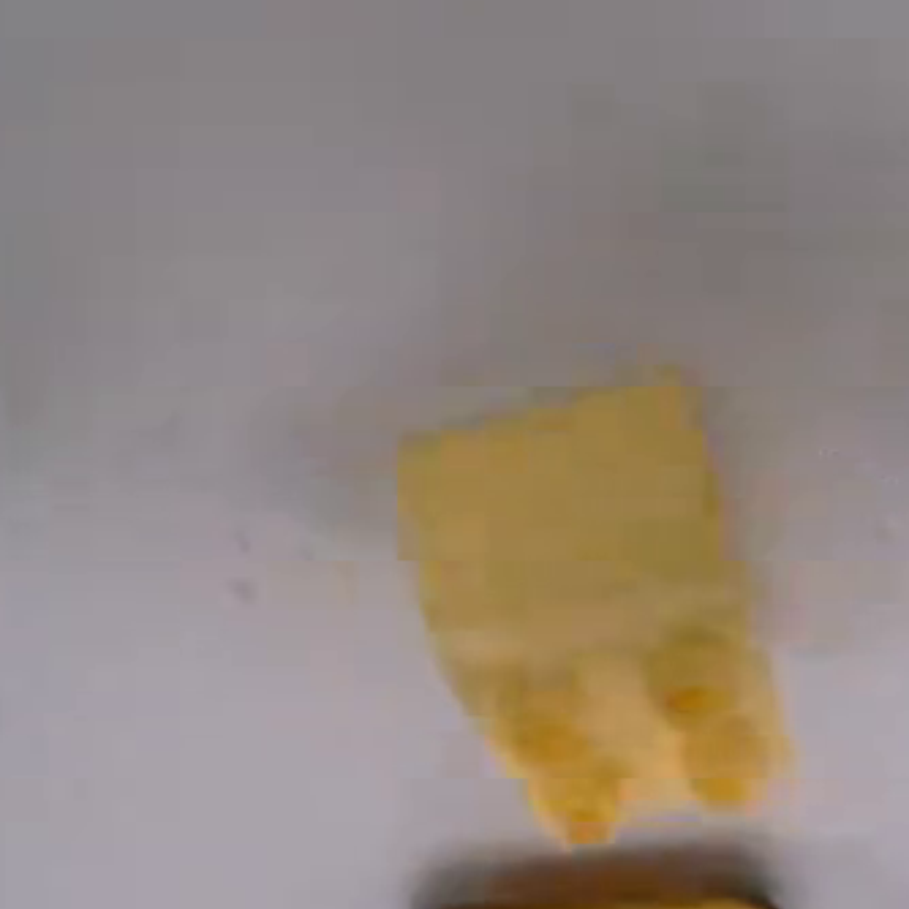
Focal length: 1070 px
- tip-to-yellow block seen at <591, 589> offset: 1.2 centimeters right; 0.0 centimeters up; 1.4 centimeters forward
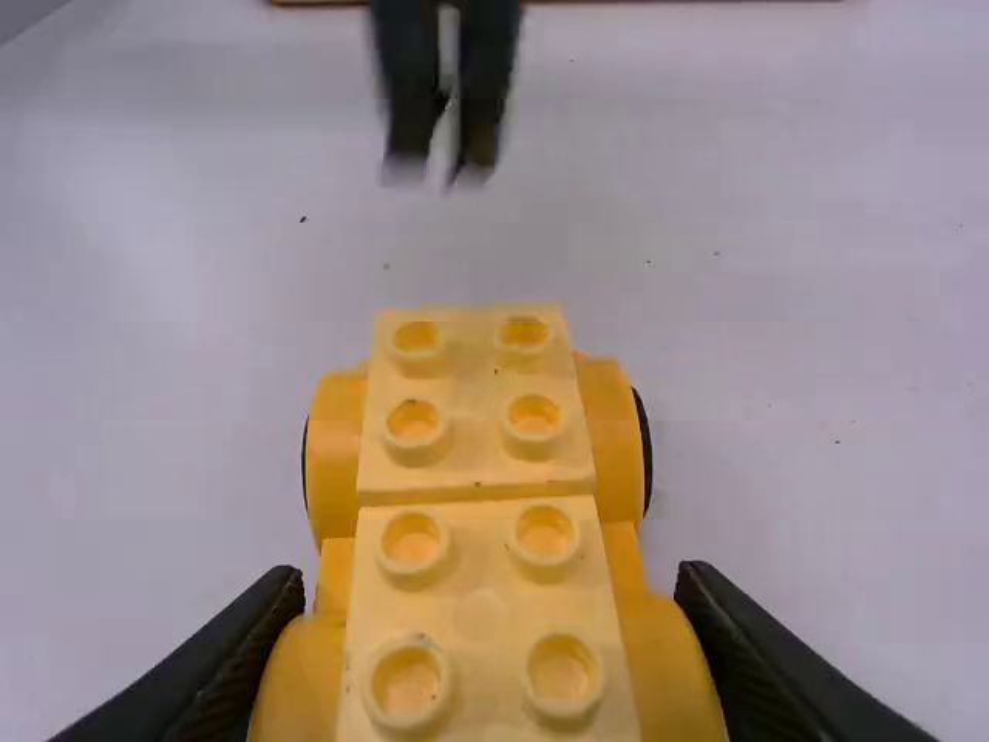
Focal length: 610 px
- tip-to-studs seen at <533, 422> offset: 0.5 centimeters right; 3.0 centimeters up; 0.4 centimeters forward
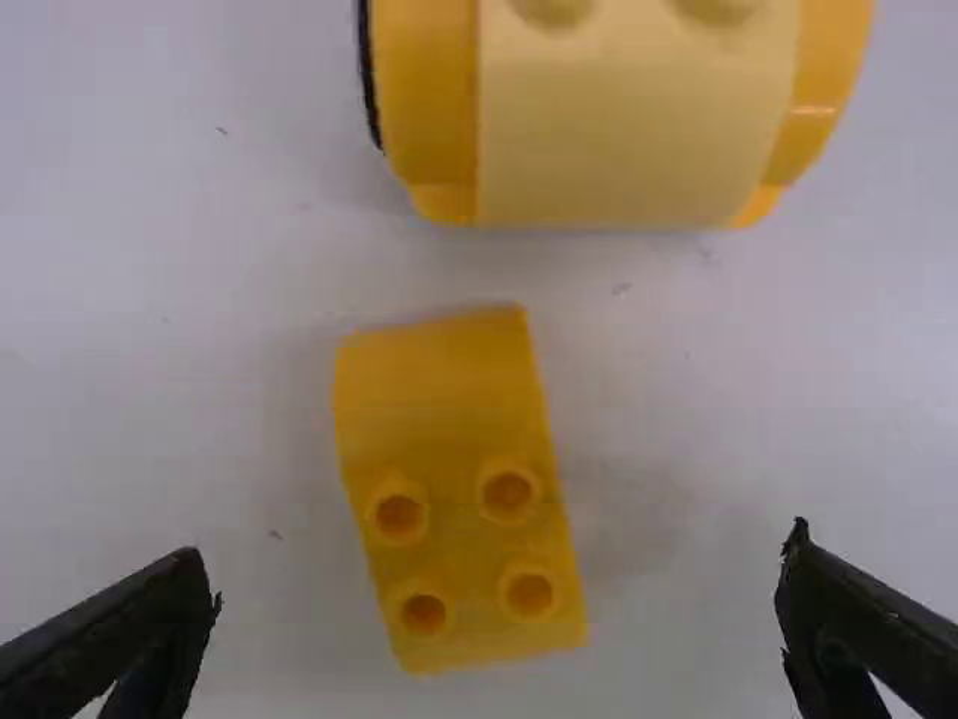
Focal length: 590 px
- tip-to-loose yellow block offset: 0.6 centimeters left; 1.8 centimeters up; 0.0 centimeters back
